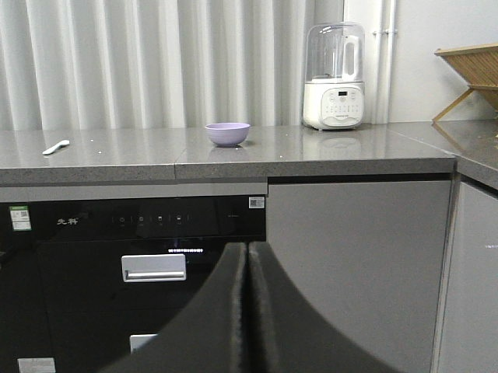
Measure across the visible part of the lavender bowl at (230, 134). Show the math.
Physical size ≈ 11.1 cm
Opposite edges: (208, 134), (247, 134)
Size in pixels = 247 − 208 = 39 px
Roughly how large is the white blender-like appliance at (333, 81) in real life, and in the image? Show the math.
Physical size ≈ 35.7 cm
Opposite edges: (333, 23), (333, 128)
Size in pixels = 128 − 23 = 105 px
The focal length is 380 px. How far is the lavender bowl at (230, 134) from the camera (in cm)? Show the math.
Distance from the camera = focal length × physical size ÷ size in pixels = 380 × 11.1 ÷ 39 = 108.2 cm
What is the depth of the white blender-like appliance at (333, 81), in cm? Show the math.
Distance from the camera = focal length × physical size ÷ size in pixels = 380 × 35.7 ÷ 105 = 129.2 cm
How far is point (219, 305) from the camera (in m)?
0.08
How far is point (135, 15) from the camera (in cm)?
142.0
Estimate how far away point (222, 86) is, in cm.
152.3
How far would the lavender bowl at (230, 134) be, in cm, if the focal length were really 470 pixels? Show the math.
Distance from the camera = focal length × physical size ÷ size in pixels = 470 × 11.1 ÷ 39 = 133.8 cm
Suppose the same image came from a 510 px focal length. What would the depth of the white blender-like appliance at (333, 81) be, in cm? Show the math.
Distance from the camera = focal length × physical size ÷ size in pixels = 510 × 35.7 ÷ 105 = 173.4 cm
